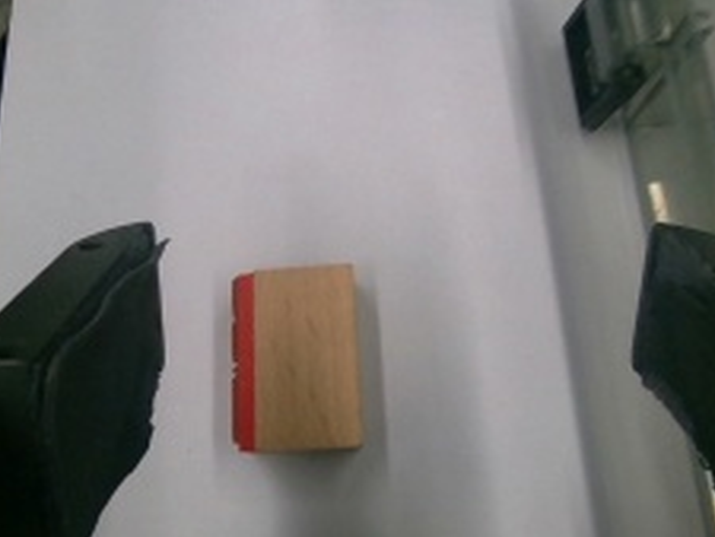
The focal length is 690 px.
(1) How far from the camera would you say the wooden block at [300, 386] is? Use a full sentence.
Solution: Looking through the camera, the wooden block at [300, 386] is about 131 millimetres away.
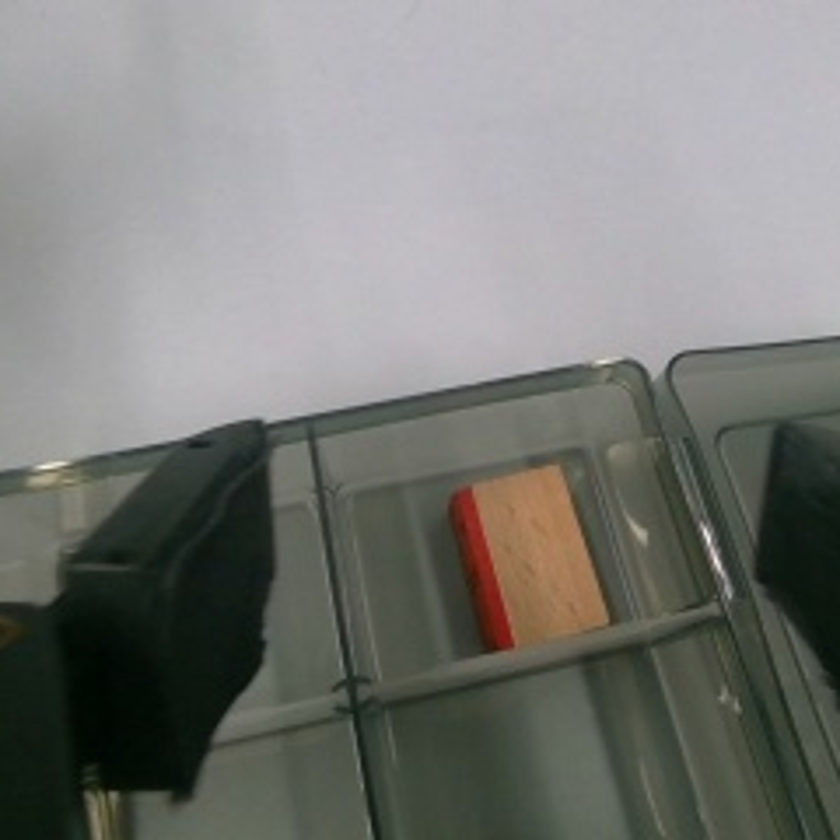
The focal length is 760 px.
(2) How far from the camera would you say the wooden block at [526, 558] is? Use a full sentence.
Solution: Looking through the camera, the wooden block at [526, 558] is about 156 millimetres away.
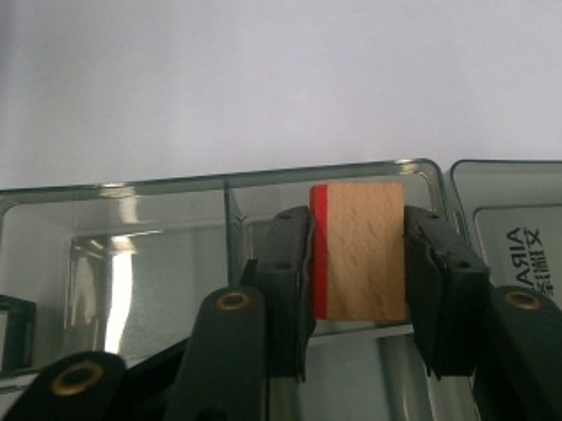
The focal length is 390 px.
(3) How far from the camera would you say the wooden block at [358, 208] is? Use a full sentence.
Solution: Looking through the camera, the wooden block at [358, 208] is about 82 millimetres away.
